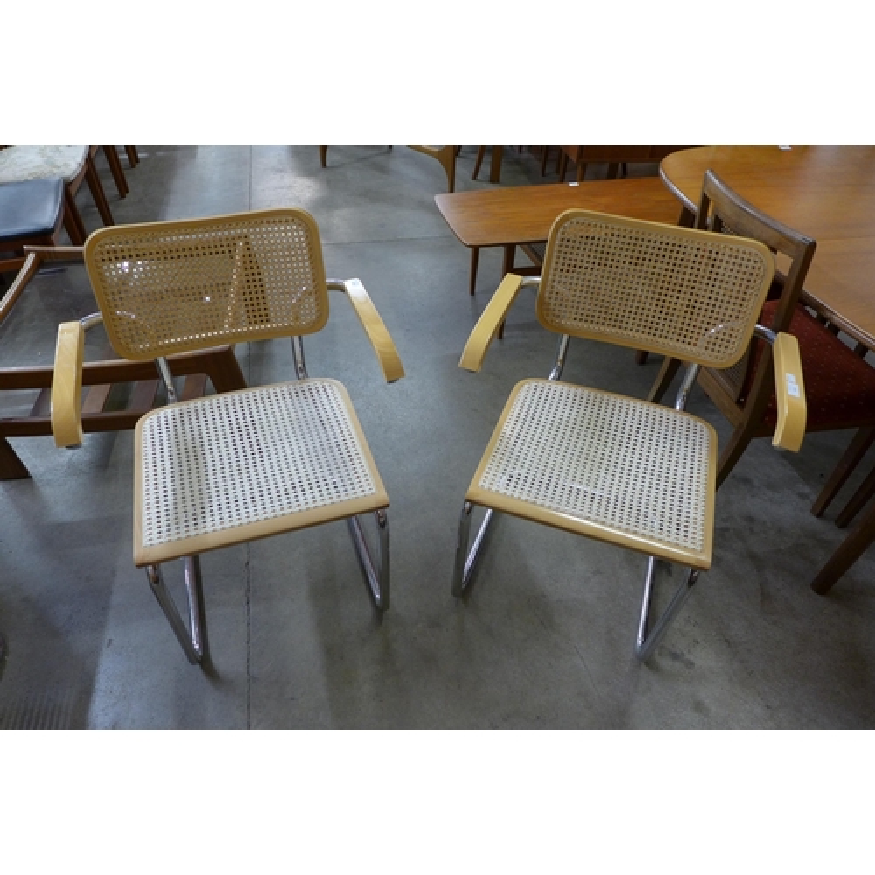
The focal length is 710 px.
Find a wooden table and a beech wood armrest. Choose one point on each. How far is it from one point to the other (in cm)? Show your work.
Wooden table: at (543, 210), depth ~ 238.2 cm
Beech wood armrest: at (69, 382), depth ~ 126.1 cm
Gap in the image plane ~ 121.1 cm
Depth gap = 238.2 - 126.1 = 112.1 cm
Distance = sqrt(gap in the image plane**2 + depth gap**2) = sqrt(121.1**2 + 112.1**2) = 165.0 cm
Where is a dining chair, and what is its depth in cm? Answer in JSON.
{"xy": [611, 431], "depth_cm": 147.2}
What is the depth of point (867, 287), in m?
1.534
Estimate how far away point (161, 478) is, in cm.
133.0
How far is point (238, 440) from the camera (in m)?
1.411
